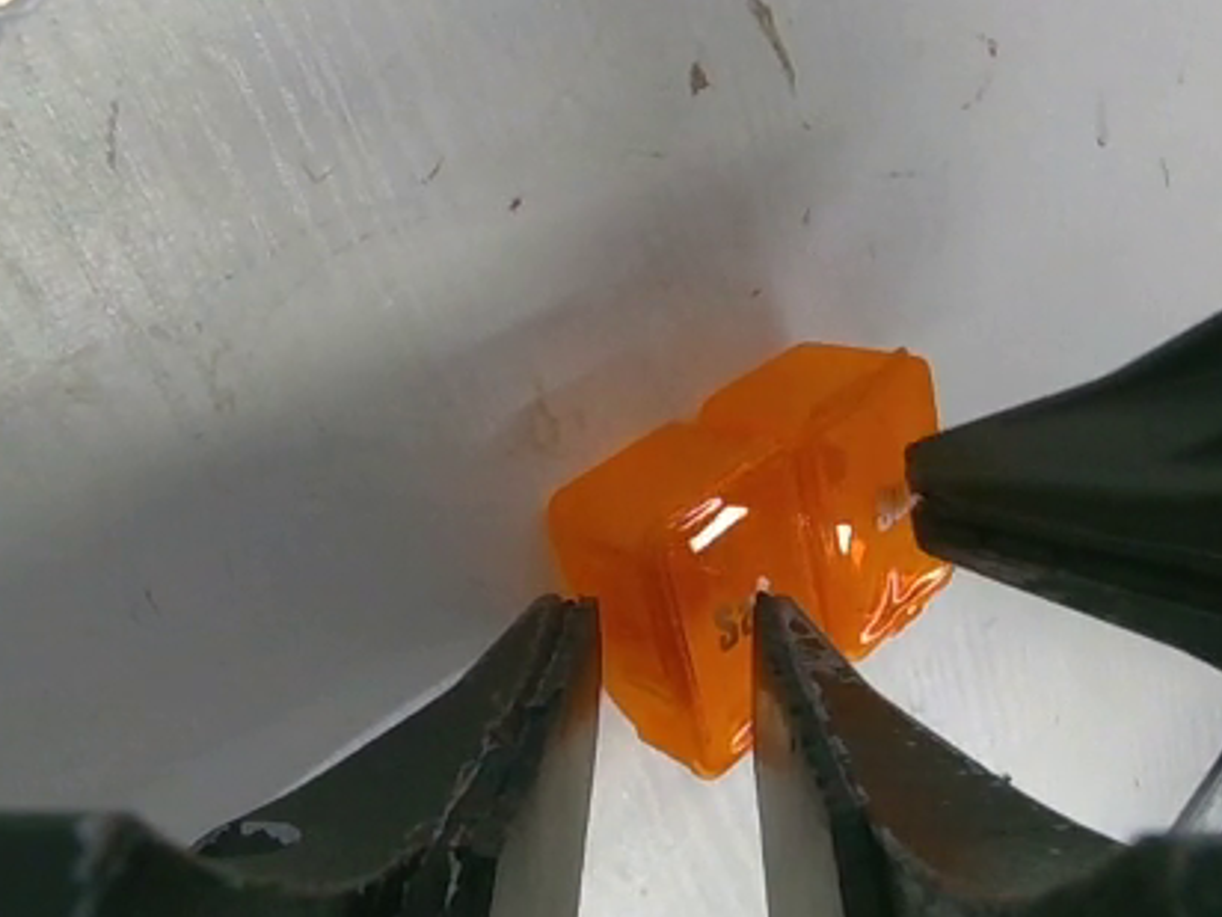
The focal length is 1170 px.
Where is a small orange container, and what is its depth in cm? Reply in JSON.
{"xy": [775, 494], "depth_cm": 14.7}
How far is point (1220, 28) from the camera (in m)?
0.26
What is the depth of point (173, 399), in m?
0.12
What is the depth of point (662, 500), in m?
0.14
